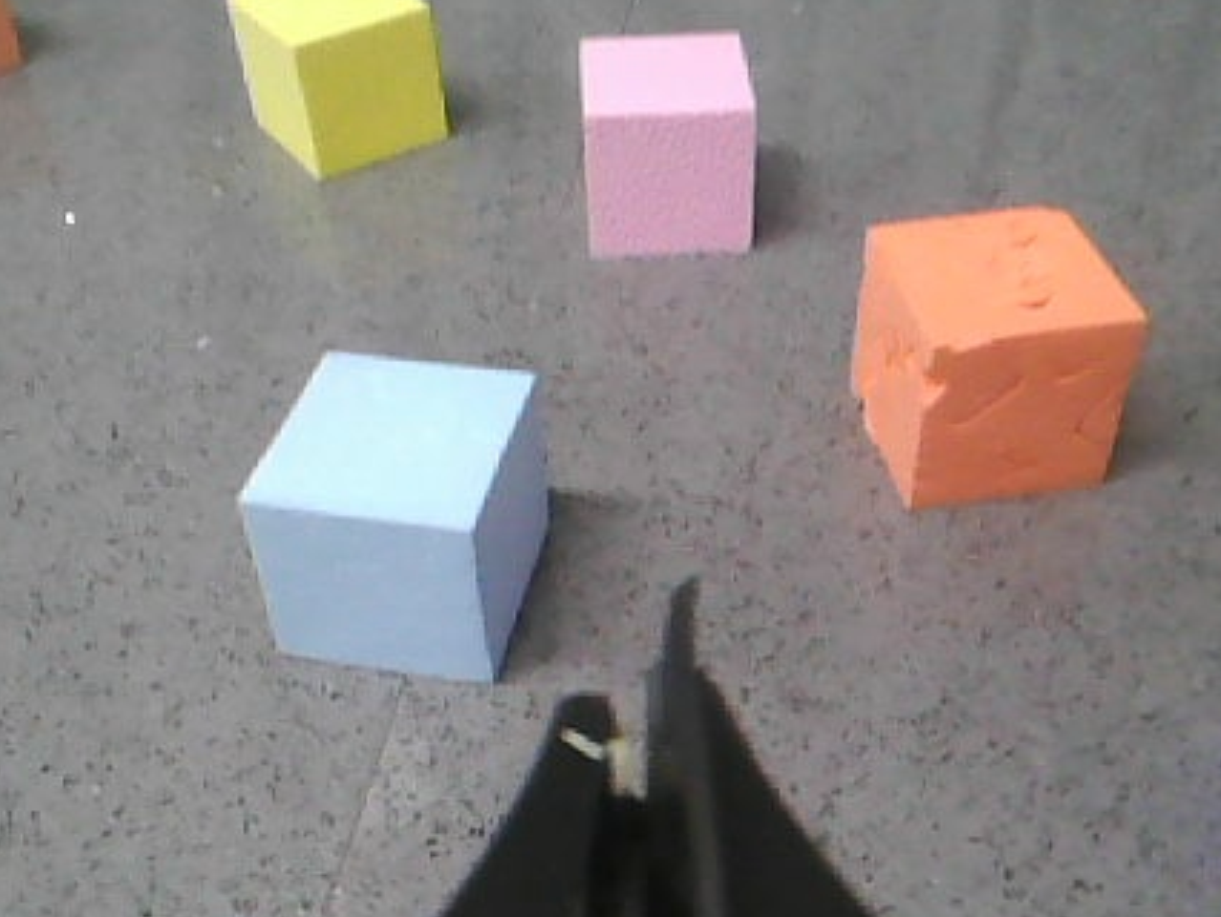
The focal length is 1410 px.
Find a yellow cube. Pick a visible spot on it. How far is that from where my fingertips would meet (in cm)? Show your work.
Where the fingertips would meet: pixel (652, 798), depth ≈ 11.7 cm
Yellow cube: pixel (342, 44), depth ≈ 54.4 cm
Forward = object depth - fingertip depth = 54.4 - 11.7 = 42.7 cm
Right of the fingertips ≈ -10.8 cm
Down from the fingertips ≈ -17.3 cm
Distance = √(forward² + right² + down²) = √(42.7² + (-10.8)² + (-17.3)²) = 47.3 cm
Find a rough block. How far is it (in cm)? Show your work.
Location: (666, 101)
Opposite edges: (665, 35), (675, 252)
Size in the image = √((675 - 665)² + (252 - 35)²) = 217 px
Actual size ≈ 8.2 cm
Depth = focal length · actual size / size in the image = 1410 · 8.2 / 217 = 53.3 cm
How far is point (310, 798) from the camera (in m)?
0.343
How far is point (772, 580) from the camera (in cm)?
39.1
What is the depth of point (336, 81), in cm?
55.0
